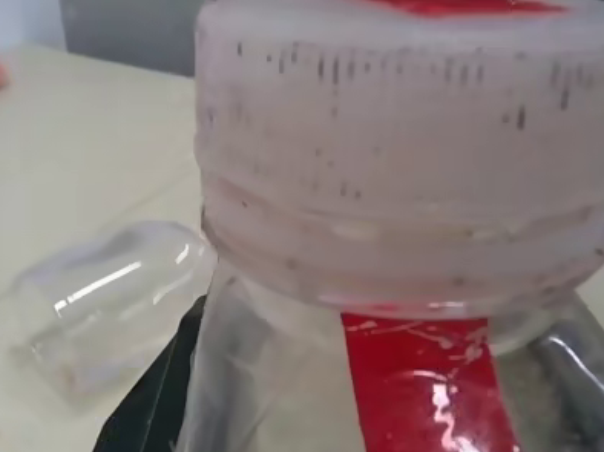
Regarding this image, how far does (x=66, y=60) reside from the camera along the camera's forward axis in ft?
2.594

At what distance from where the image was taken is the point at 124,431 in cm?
6.5

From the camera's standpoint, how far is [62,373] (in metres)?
0.296

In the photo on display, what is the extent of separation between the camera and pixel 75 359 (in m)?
0.301

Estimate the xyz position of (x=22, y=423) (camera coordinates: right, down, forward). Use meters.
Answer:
(-0.126, 0.089, 0.270)

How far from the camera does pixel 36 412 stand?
275 millimetres

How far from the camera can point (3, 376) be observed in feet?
0.966

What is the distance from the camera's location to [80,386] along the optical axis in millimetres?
289

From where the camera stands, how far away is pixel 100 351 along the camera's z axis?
0.305 metres

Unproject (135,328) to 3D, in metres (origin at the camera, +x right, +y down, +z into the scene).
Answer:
(-0.086, 0.054, 0.315)

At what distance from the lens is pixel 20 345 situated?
12.31 inches

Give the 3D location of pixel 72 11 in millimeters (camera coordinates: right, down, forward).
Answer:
(-335, -314, 899)
